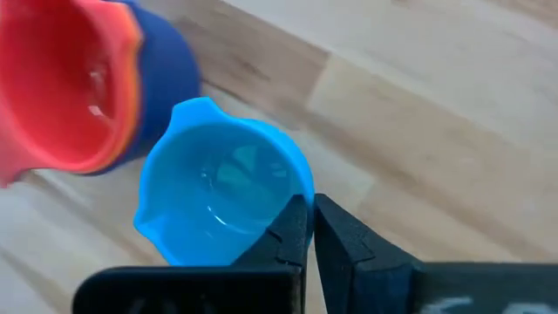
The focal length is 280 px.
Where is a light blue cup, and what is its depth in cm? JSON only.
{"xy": [225, 173], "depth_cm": 13.7}
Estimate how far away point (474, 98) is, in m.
0.12
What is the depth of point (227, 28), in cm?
15.3
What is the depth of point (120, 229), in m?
0.21
